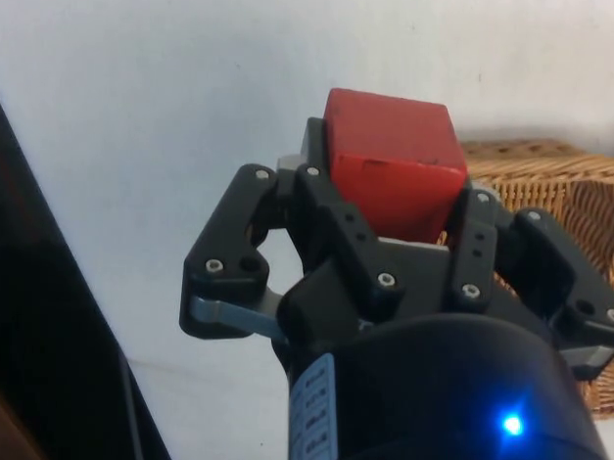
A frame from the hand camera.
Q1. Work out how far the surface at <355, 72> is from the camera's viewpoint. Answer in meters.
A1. 0.390 m.

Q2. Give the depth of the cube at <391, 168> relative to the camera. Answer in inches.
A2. 7.2 in.

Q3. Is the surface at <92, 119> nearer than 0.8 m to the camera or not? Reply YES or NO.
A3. YES.

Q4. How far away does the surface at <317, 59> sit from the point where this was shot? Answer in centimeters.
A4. 38.4 cm.

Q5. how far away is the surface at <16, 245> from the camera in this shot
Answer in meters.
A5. 1.323 m.

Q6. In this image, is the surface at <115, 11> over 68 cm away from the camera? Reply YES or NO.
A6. NO.

